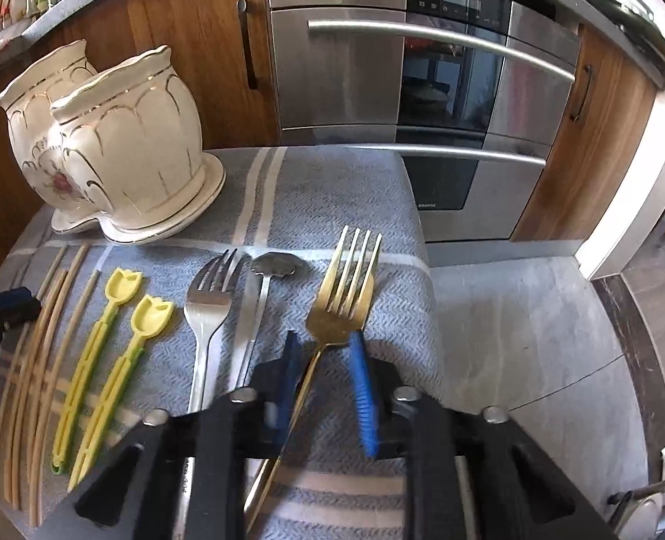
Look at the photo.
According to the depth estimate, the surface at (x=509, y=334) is sixty-six centimetres from the camera.
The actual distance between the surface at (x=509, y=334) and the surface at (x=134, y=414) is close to eighty-one centimetres.
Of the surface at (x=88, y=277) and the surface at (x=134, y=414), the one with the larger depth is the surface at (x=88, y=277).
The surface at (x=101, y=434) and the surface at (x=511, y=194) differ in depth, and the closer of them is the surface at (x=101, y=434).
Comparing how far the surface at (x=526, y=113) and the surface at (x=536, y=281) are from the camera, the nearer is the surface at (x=526, y=113).
